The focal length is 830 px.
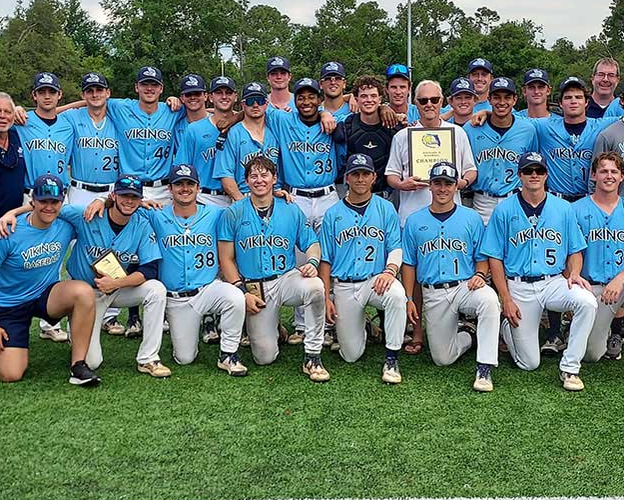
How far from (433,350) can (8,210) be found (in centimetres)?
350

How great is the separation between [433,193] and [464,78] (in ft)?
5.24

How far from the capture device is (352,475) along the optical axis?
4344 mm

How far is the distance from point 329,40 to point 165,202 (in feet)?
207

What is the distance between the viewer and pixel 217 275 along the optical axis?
251 inches

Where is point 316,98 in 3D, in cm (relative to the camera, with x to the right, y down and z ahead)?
(4, -125, 677)

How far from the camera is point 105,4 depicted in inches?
2812

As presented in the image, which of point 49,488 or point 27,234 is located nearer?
point 49,488

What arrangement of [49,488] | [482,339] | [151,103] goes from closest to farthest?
1. [49,488]
2. [482,339]
3. [151,103]

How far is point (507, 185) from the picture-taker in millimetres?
6622

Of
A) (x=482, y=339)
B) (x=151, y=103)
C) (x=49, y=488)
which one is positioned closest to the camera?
(x=49, y=488)

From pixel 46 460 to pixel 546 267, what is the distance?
3.48m

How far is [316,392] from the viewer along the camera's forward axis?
568 cm

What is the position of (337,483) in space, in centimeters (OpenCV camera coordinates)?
(14, 118, 426)

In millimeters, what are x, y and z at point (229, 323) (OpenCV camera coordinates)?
(-595, 527, 6089)

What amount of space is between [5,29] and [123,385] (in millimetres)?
82479

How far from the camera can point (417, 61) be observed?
66.7m

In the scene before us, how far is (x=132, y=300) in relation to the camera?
623 centimetres

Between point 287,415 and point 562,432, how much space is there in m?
1.67

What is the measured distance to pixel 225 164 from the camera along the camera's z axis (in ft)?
22.5

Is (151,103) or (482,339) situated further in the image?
(151,103)

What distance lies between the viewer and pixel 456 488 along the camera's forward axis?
4170 mm

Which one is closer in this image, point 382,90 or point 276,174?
point 276,174
